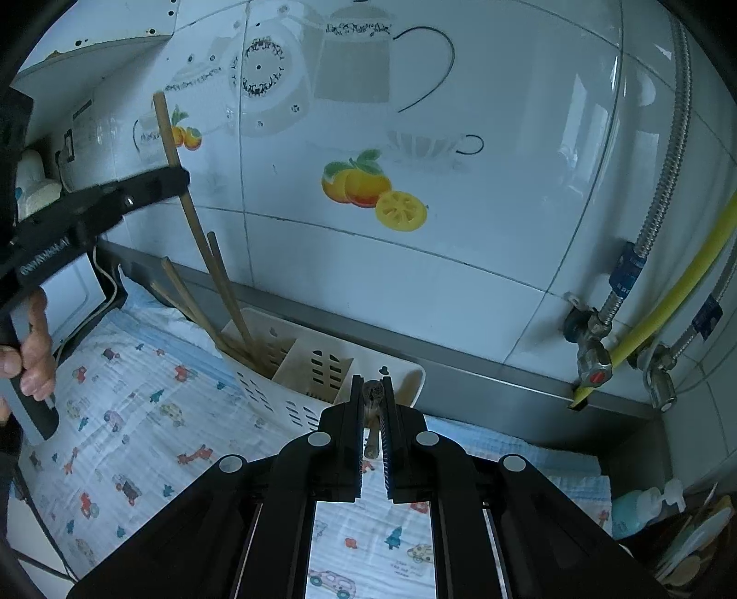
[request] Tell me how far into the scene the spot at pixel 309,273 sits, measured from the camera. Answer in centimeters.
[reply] 31.2 cm.
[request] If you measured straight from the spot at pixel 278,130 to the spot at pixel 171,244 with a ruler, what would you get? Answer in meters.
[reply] 0.277 m.
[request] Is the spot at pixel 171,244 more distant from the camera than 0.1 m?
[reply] Yes.
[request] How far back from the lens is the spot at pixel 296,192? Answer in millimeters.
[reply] 252 mm.
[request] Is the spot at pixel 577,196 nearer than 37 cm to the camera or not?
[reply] Yes.
